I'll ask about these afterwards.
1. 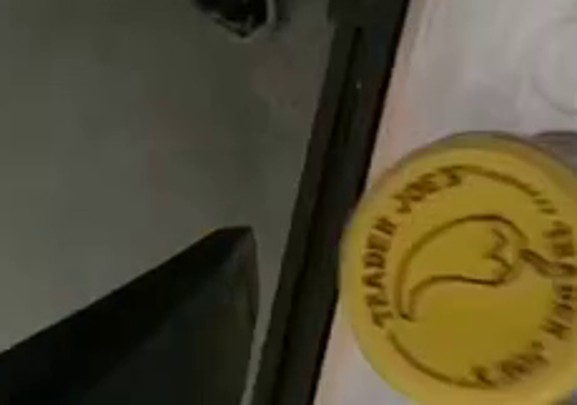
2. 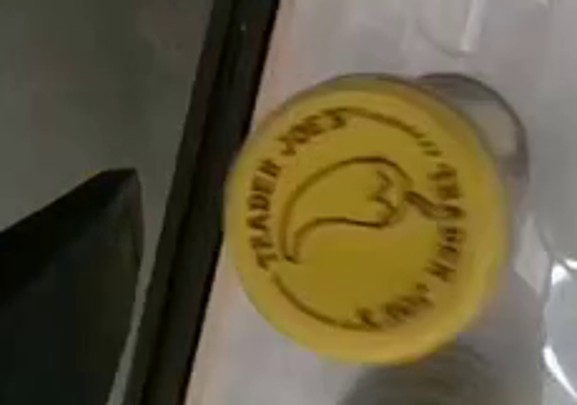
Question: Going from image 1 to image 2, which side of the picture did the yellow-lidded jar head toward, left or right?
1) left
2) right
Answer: 1

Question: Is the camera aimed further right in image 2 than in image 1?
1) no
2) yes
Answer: 2

